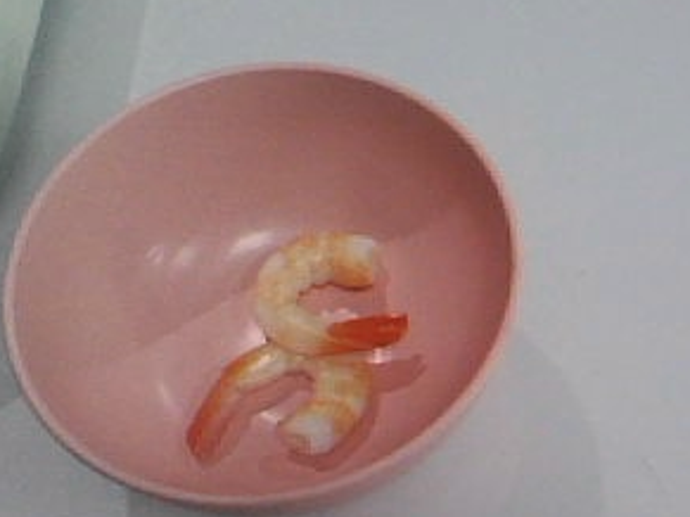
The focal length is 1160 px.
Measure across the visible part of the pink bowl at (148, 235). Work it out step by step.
Actual size ~ 13.1 cm
Edge pixels: (5, 286), (513, 286)
Size in pixels = 513 - 5 = 508 px
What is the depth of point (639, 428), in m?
0.35
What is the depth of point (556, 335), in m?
0.37
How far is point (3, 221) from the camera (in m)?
0.38
